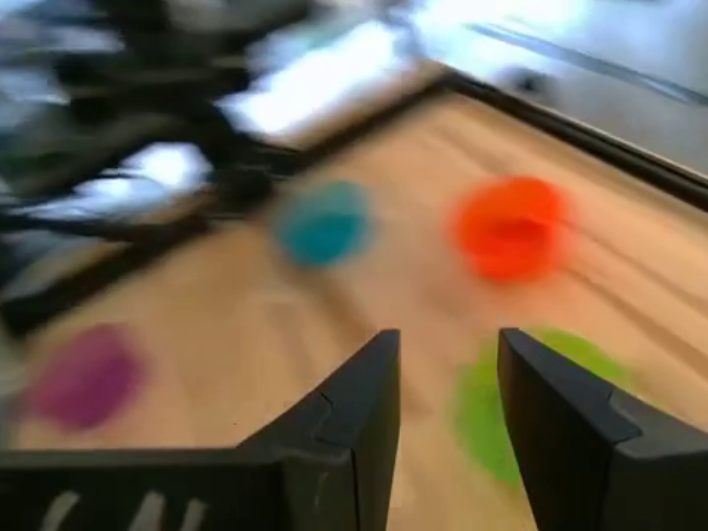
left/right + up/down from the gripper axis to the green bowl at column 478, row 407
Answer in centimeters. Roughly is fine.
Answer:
Go 5 cm to the right and 19 cm down.
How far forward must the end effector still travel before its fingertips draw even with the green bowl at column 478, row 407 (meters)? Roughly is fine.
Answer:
0.23 m or so.
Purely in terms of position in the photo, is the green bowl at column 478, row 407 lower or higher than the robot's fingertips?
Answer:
The green bowl at column 478, row 407 is lower in the photo.
